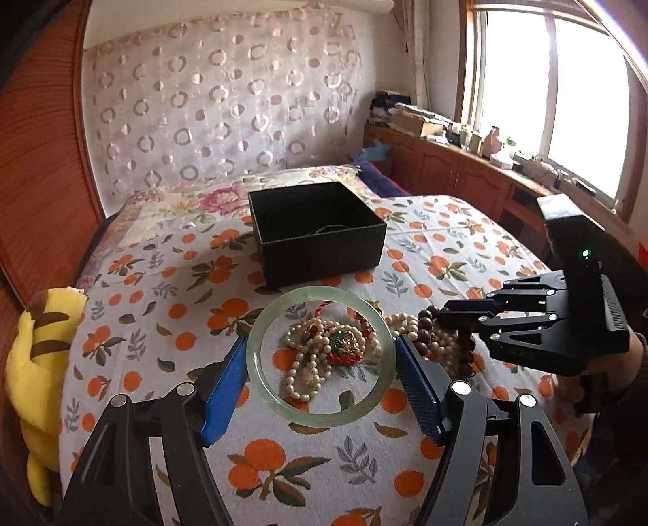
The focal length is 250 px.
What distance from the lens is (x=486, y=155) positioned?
1245 millimetres

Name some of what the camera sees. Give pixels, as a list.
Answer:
- yellow plush toy (37,364)
- pale green jade bangle (259,324)
- open black box (316,231)

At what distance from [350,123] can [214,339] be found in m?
2.272

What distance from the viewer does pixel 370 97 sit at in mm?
1832

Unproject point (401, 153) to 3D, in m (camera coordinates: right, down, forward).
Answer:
(0.607, -0.955, 1.720)

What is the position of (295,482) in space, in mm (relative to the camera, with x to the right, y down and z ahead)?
(-18, 130, 116)

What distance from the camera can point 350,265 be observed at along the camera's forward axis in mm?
262

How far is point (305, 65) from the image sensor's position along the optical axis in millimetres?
1475

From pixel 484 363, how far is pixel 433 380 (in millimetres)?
154

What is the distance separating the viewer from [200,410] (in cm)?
6.4

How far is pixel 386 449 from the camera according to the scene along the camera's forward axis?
134 millimetres

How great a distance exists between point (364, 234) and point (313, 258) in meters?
0.056

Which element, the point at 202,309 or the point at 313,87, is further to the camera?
the point at 313,87

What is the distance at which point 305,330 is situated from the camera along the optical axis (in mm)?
199

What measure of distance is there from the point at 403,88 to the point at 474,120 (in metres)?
0.755

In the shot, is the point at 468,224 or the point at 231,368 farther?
the point at 468,224

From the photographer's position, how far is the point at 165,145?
4.860 ft

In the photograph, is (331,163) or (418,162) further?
(331,163)
